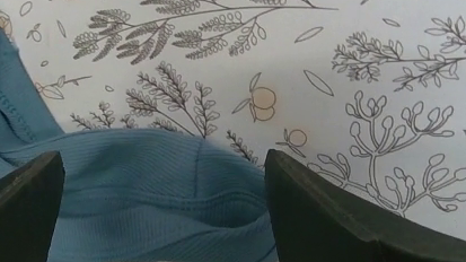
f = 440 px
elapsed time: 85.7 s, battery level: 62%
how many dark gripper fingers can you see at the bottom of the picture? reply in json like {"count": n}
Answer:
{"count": 2}
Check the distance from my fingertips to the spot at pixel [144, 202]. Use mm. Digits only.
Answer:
36
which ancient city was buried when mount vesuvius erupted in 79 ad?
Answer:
pompeii
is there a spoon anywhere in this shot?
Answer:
no, no spoon here
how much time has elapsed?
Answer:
85.7 s
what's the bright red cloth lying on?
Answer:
the cloth is blue, and it's on a white surface with a plant print
